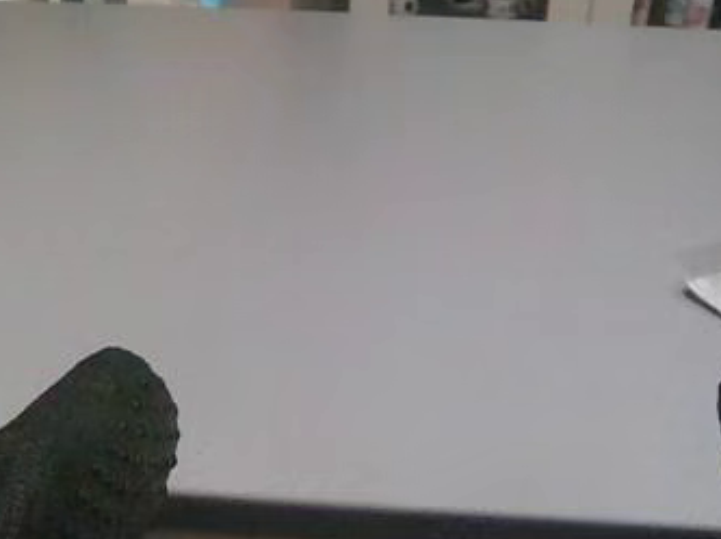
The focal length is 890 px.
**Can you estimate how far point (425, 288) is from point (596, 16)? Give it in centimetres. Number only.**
106.3

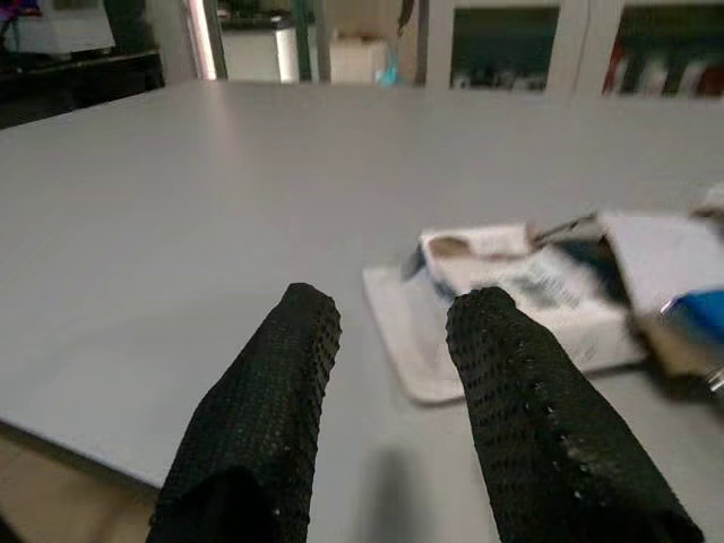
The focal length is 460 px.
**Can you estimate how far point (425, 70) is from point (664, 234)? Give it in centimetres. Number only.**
105.0

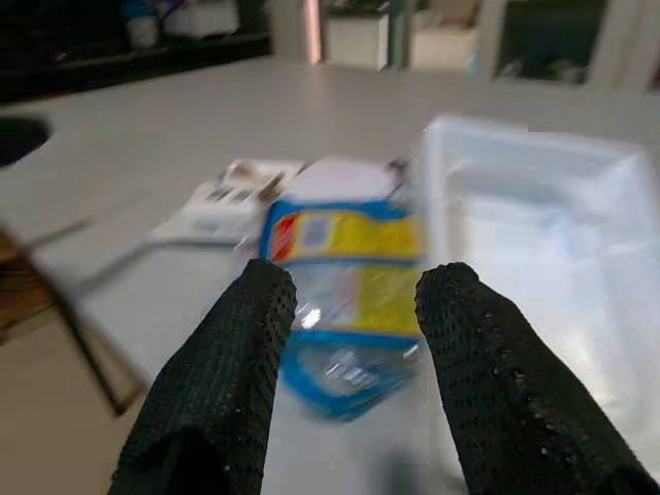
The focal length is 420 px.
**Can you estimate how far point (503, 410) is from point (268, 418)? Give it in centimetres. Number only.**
3.9

